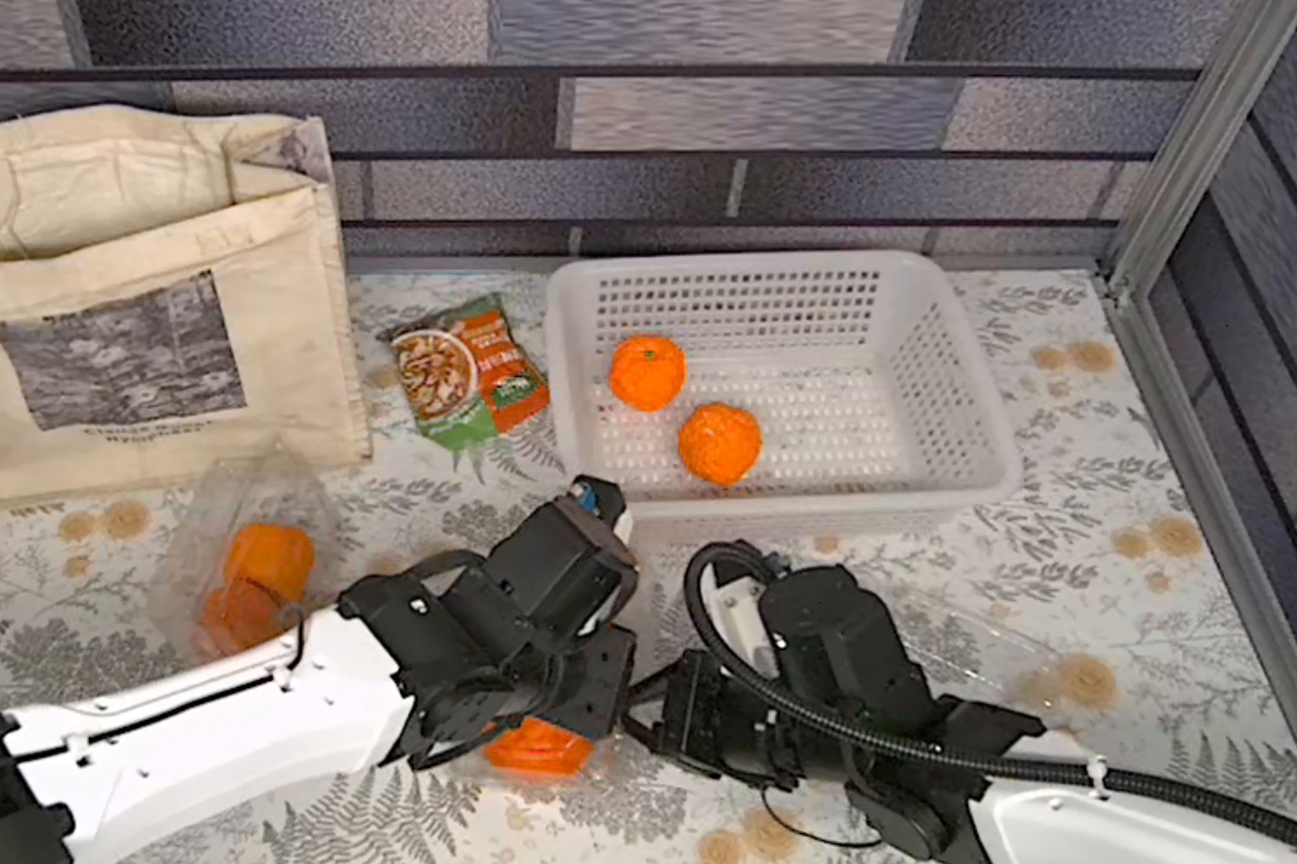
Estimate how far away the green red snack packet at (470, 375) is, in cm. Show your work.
Opposite edges: (440, 315), (500, 435)
Real size: about 12.6 cm
Apparent size = sqrt((500 - 440)^2 + (435 - 315)^2) = 134 px
Focal length: about 1260 px
Distance from the camera = focal length * real size / apparent size = 1260 * 12.6 / 134 = 118.5 cm
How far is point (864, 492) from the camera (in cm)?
106.6
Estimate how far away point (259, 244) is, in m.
0.891
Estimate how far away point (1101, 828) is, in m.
0.561
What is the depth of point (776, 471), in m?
1.082
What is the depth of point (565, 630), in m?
0.666
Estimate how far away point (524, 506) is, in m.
1.064
